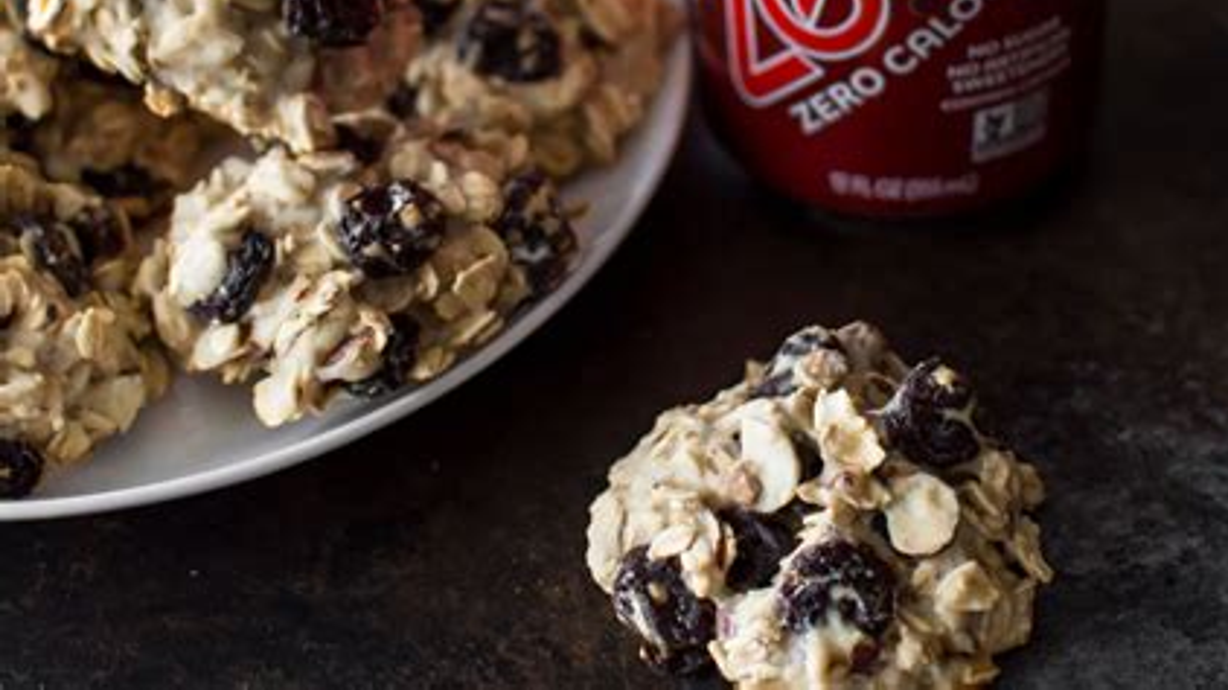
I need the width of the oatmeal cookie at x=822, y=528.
6.0 cm

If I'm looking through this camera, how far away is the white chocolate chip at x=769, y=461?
45.1 cm

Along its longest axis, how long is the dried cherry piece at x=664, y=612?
1.9 cm

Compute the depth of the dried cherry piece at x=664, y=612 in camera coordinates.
44.6 cm

